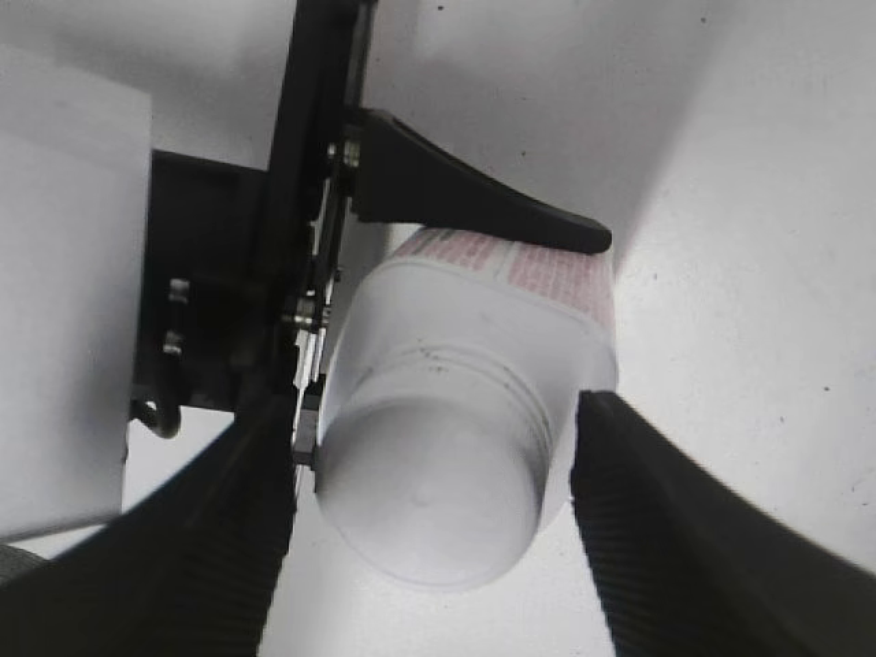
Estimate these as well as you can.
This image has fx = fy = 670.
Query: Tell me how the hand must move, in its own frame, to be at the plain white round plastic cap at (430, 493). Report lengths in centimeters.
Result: 0.1 centimeters left, 0.3 centimeters down, 1.0 centimeters back.
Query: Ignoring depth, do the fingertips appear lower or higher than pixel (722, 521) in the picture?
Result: Higher.
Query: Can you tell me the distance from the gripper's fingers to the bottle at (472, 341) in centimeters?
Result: 2.0 centimeters.
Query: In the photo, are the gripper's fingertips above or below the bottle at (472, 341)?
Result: Below.
